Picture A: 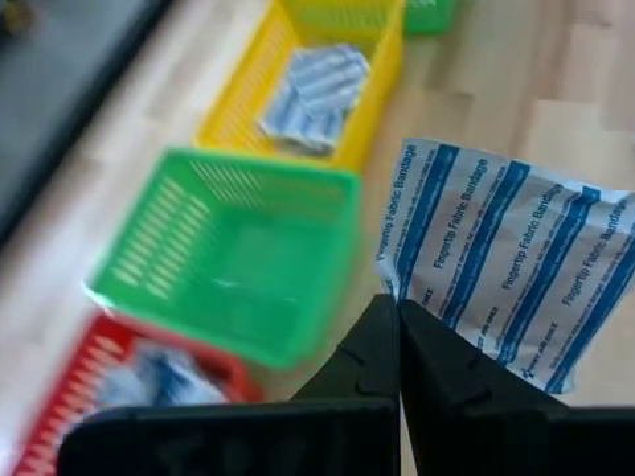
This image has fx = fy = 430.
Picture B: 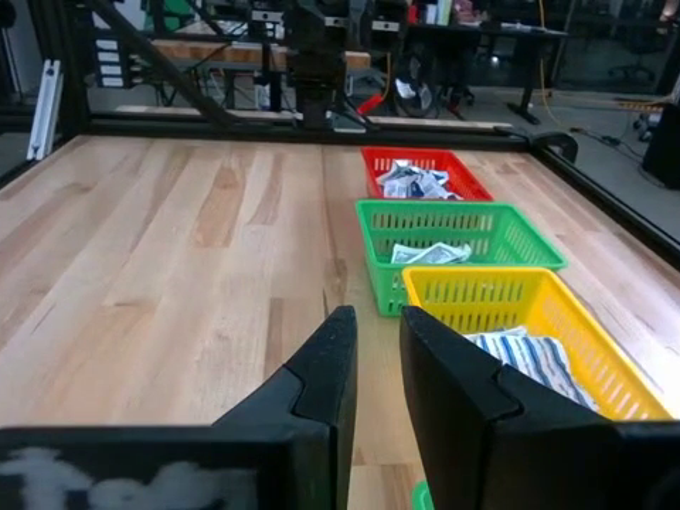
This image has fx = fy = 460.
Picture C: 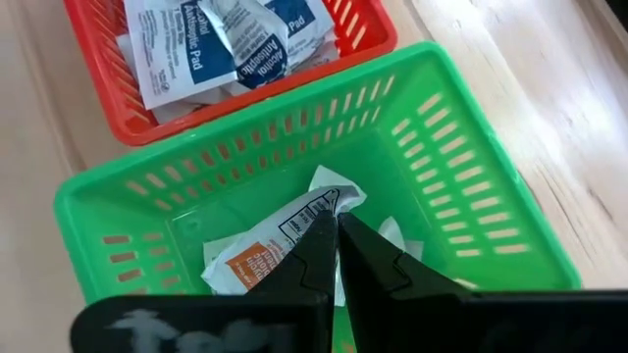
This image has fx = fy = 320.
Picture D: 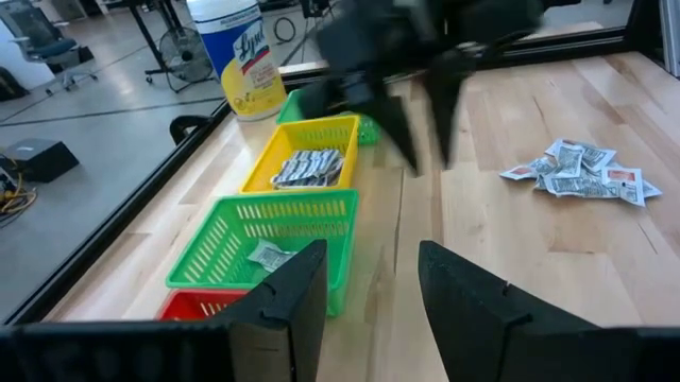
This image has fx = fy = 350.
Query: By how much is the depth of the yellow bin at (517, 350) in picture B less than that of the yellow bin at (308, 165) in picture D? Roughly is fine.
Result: 5 inches
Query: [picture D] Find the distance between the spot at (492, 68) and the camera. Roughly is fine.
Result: ~24 inches
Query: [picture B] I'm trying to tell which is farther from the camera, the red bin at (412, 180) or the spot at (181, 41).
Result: the spot at (181, 41)
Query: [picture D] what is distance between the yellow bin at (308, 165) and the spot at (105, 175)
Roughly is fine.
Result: ~111 inches
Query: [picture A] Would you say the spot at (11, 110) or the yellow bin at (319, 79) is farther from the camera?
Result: the spot at (11, 110)
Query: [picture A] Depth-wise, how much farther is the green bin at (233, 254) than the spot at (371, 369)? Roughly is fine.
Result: ~10 inches
